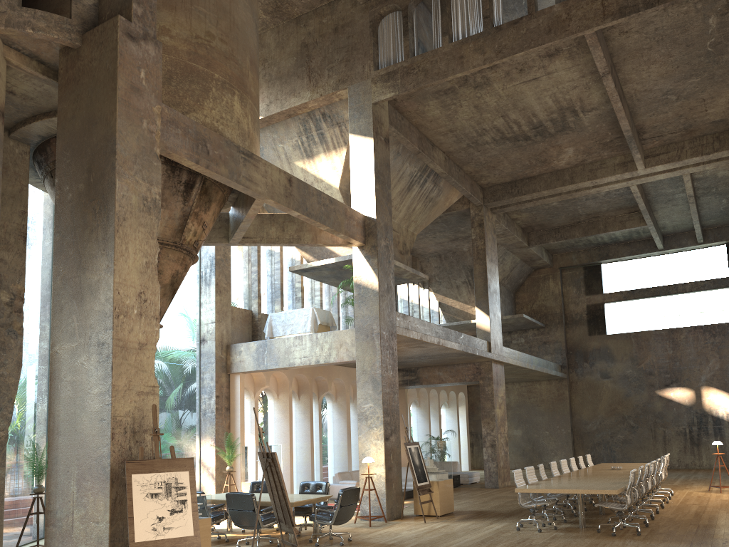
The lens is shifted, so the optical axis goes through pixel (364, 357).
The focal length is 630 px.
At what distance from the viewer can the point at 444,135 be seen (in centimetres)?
1625

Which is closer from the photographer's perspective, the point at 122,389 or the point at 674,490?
the point at 122,389

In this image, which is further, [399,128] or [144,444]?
[399,128]

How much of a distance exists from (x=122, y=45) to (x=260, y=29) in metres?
9.34

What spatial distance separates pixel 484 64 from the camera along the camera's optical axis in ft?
40.0

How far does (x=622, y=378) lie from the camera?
26.1 meters

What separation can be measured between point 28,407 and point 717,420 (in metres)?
40.3

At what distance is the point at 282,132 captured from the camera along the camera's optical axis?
15389 mm

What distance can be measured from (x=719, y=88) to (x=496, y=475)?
1146 cm

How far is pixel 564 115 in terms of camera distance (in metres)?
15.4

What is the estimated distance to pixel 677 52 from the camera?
12934 millimetres

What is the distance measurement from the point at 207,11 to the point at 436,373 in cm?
1280

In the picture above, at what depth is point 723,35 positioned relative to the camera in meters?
12.4

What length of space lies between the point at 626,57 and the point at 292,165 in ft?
26.0

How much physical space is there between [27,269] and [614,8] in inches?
1678

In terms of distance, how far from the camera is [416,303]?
25226 mm

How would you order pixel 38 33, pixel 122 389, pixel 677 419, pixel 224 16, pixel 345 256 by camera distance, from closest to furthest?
pixel 122 389 → pixel 38 33 → pixel 224 16 → pixel 345 256 → pixel 677 419

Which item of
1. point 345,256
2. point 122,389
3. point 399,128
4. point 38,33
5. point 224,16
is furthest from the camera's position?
point 345,256

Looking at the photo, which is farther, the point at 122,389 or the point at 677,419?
the point at 677,419

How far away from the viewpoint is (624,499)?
36.1 feet

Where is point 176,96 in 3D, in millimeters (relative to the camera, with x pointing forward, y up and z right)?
(9261, 3871, -2777)

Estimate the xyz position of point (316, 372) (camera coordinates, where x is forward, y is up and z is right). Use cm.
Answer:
(1821, -41, -140)

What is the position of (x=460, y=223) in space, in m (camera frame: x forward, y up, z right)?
(21.47, 4.62, 3.29)
